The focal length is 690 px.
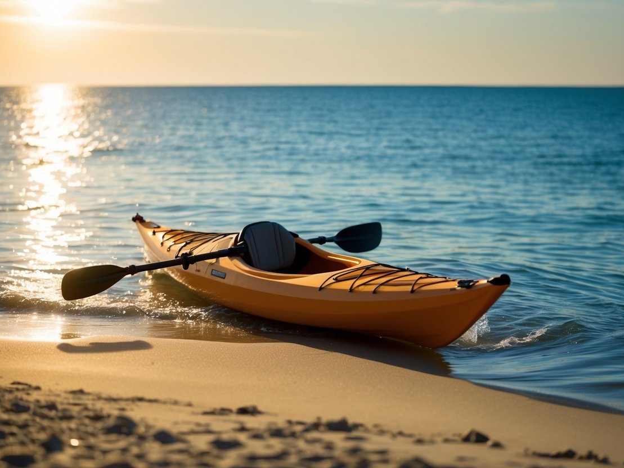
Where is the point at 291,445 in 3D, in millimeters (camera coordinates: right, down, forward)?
(-89, 927, 3029)

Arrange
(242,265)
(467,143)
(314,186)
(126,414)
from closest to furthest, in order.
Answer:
(126,414)
(242,265)
(314,186)
(467,143)

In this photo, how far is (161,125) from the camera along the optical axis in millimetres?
41809

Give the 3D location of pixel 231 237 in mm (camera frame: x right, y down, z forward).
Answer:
(-809, 31, 6975)

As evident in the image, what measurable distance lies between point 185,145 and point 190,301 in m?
21.1

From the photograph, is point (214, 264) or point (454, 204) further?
point (454, 204)

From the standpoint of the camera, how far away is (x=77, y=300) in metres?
7.02

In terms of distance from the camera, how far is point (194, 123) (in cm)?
4338

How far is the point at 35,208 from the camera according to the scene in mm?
12937

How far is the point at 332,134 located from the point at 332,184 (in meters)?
17.6

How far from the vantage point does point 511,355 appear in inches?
221

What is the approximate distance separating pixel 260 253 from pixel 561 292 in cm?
336

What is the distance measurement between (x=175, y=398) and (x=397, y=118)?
4634cm

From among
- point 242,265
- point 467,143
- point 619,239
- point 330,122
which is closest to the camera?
point 242,265

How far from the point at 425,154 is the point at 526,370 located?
1997 centimetres

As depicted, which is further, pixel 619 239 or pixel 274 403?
pixel 619 239

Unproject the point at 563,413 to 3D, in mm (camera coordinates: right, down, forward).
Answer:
(1525, 1090, 4167)

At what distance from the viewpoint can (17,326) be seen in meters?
6.09

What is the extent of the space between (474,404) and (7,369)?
2.92 metres

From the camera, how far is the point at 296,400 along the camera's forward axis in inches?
159

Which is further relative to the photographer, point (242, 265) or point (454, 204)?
point (454, 204)

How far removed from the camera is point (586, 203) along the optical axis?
14447mm

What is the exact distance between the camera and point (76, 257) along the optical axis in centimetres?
910
